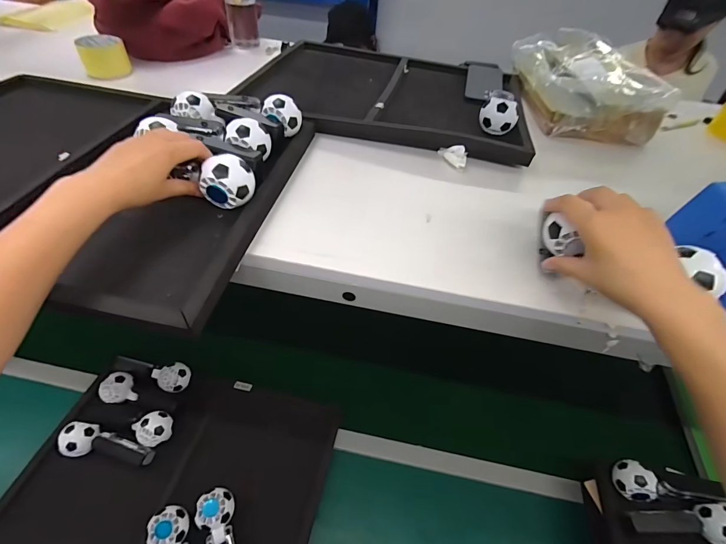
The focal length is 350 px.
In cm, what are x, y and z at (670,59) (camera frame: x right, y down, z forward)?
(106.1, -73.4, 122.2)

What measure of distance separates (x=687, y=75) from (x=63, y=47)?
78.54 inches

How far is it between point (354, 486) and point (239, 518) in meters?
0.227

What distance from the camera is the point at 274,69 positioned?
78.7 cm

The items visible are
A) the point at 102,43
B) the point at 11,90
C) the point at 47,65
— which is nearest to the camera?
the point at 11,90

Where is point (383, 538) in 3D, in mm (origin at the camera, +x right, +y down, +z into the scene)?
(38, 502, 667)

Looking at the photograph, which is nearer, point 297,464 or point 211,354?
point 297,464

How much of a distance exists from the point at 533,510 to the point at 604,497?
0.136 m

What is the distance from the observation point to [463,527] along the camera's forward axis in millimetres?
709

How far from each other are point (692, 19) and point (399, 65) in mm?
942

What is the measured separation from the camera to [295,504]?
695mm

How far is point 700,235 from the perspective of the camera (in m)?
0.454

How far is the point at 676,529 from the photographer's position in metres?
0.593

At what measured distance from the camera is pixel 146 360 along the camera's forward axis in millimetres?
807

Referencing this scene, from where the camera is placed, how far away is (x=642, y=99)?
0.633 meters

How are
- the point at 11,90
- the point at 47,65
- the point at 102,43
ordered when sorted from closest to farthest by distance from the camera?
the point at 11,90 < the point at 102,43 < the point at 47,65

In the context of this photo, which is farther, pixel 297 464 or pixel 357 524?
pixel 297 464

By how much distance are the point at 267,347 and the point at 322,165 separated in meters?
0.470

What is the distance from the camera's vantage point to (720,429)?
0.271m

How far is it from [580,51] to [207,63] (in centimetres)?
87.9

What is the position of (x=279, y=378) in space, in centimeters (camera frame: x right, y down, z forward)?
(-19.8, 25.2, 84.1)

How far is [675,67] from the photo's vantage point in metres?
1.300

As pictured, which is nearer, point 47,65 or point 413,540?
point 413,540
